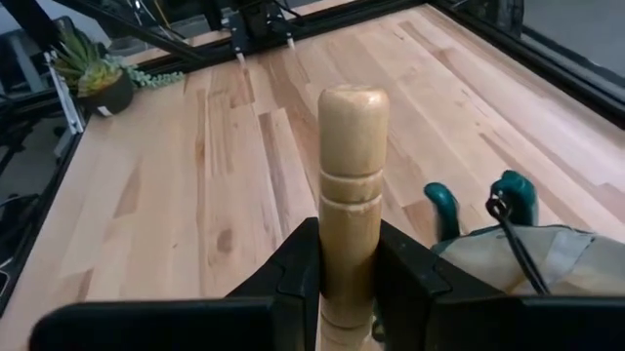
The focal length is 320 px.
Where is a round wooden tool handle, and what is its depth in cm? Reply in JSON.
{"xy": [353, 105], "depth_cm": 7.2}
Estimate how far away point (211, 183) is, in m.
0.424
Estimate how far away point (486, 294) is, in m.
0.058
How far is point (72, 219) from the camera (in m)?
0.424
